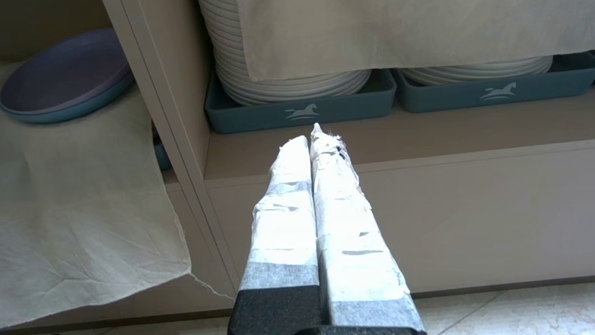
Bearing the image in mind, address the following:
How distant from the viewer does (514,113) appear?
49.4cm

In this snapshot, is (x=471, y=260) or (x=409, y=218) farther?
(x=471, y=260)

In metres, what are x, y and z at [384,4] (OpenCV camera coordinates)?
(0.094, -0.177, 0.394)

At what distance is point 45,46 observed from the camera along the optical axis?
65.2cm

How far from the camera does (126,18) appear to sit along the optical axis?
303 millimetres

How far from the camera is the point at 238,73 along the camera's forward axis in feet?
1.550

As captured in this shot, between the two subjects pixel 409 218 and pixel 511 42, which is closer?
pixel 511 42

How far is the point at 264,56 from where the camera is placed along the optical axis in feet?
1.413

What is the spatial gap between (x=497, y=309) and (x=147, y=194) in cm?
65.8

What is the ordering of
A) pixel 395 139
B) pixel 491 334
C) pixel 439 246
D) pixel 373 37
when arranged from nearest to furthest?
pixel 373 37, pixel 395 139, pixel 439 246, pixel 491 334

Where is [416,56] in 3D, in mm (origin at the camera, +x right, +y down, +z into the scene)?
(145, -136, 448)

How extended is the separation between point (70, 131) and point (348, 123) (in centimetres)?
35.3

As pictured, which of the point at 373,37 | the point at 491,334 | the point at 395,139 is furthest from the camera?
the point at 491,334

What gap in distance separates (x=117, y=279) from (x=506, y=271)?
0.641 m

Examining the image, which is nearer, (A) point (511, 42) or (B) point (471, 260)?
(A) point (511, 42)

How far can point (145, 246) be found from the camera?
46.8 cm

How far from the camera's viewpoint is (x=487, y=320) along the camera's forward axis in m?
0.679

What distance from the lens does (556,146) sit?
1.497 feet

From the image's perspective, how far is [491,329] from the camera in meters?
0.669

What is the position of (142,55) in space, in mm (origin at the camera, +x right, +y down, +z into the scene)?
(-144, -104, 327)

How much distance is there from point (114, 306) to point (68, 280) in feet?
0.726

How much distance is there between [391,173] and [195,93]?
264mm

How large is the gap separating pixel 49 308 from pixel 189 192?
0.859 feet
